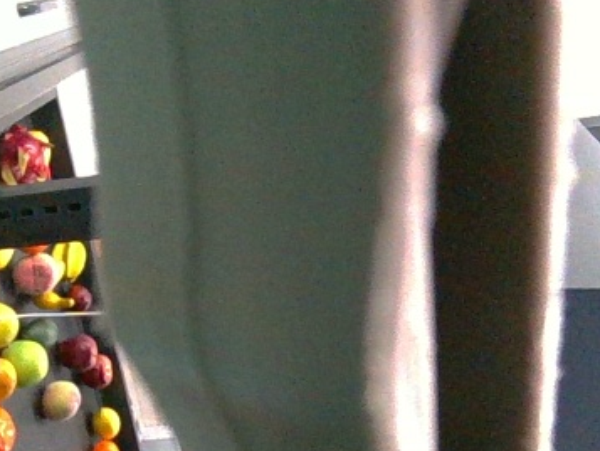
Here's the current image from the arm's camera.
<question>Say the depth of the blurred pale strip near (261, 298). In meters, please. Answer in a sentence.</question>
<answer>The depth of the blurred pale strip near (261, 298) is 0.049 meters.</answer>
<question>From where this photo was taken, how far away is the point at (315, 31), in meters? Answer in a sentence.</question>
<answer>From the viewpoint of this photo, the point at (315, 31) is 0.045 meters away.</answer>
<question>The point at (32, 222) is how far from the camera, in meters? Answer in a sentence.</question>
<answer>The range from the camera to the point at (32, 222) is 0.670 meters.</answer>
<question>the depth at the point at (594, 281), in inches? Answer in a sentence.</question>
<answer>The camera sees the point at (594, 281) at a depth of 10.9 inches.</answer>
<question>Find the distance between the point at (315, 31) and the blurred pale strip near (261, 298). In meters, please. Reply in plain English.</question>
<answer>Straight-line distance, the point at (315, 31) to the blurred pale strip near (261, 298): 0.019 meters.</answer>
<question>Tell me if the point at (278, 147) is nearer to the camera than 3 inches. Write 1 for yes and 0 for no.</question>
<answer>1</answer>
